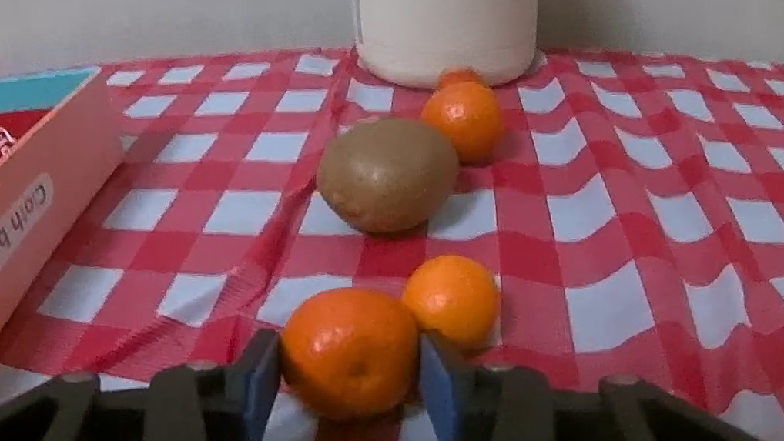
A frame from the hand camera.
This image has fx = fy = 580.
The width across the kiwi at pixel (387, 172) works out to 5 centimeters.
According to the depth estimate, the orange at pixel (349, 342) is 13 centimeters from the camera.
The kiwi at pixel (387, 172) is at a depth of 23 centimeters.
